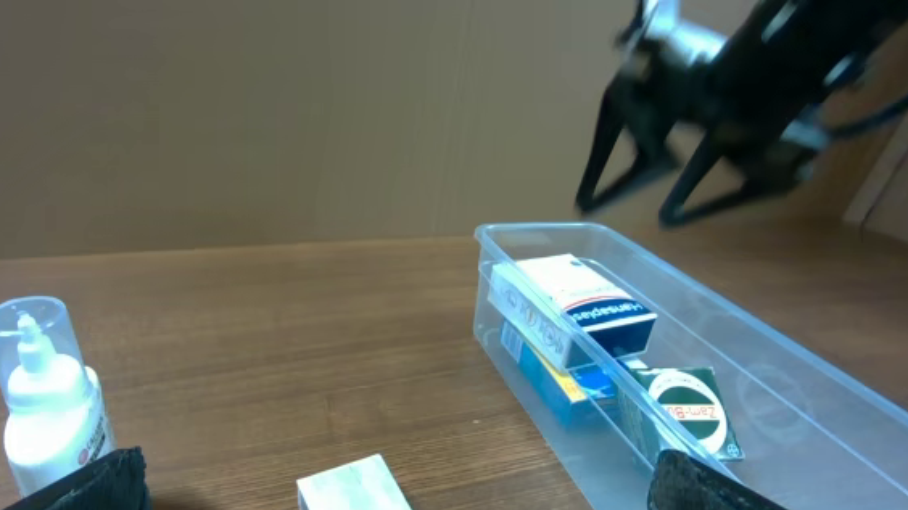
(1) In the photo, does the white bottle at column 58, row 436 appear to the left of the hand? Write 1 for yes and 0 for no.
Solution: 1
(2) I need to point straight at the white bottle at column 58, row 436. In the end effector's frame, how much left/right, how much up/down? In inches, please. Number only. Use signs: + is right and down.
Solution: [-5.4, 2.8]
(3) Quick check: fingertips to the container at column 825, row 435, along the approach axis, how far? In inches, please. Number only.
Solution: 6.1
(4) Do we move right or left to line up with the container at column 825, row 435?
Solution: right
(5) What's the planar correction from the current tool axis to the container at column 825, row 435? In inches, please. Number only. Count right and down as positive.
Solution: [9.3, 5.0]
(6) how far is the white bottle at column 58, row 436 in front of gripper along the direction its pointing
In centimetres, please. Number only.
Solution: 9.0
